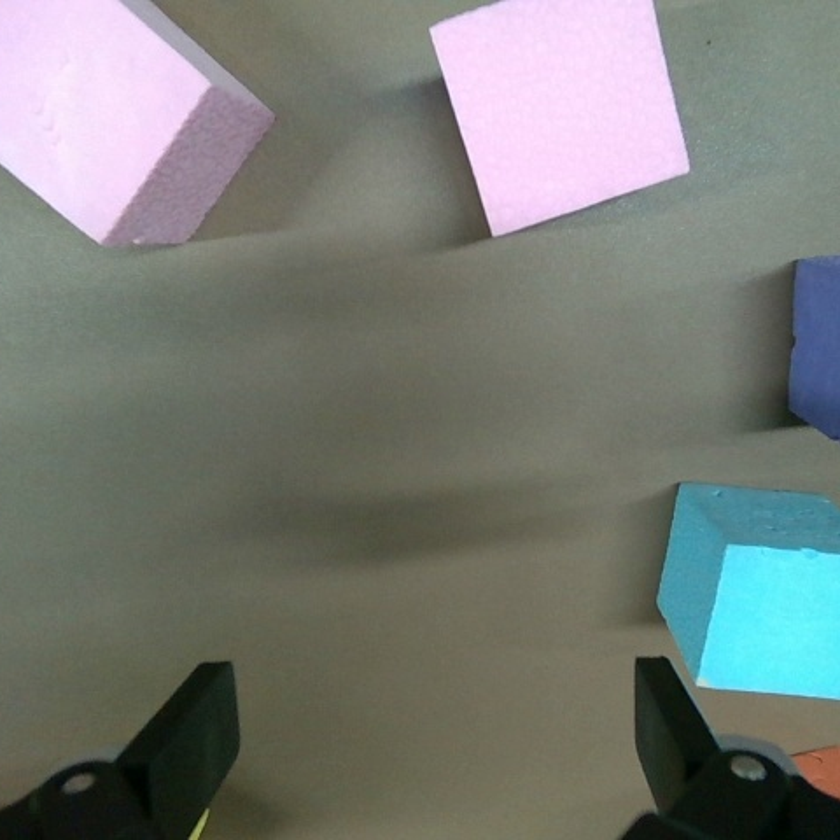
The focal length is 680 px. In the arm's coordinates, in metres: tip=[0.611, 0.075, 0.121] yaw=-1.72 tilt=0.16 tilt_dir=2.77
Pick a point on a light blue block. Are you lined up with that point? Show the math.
Light blue block: at (776, 594)
Going straight down, the gripper lands at: (463, 483)
Gap right in the image ≈ 0.111 m
Gap up in the image ≈ -0.020 m
Image right, in the arm's axes = (cos(yaw), sin(yaw)) = (cos(-1.72), sin(-1.72)) = (-0.149, -0.989)
Image up, in the arm's axes = (-sin(yaw), cos(yaw)) = (0.989, -0.149)
Move = gap right * image right + gap up * image up = 0.111 * (-0.149, -0.989) + (-0.020) * (0.989, -0.149) = (-0.036, -0.107) m
New position = tip + move = (0.611, 0.075) + (-0.036, -0.107) = (0.575, -0.032) m
Length of the move = sqrt((-0.036)^2 + (-0.107)^2) = 0.113 m
Lined up (within 0.02 m)? 0.113 >= 0.02, so no
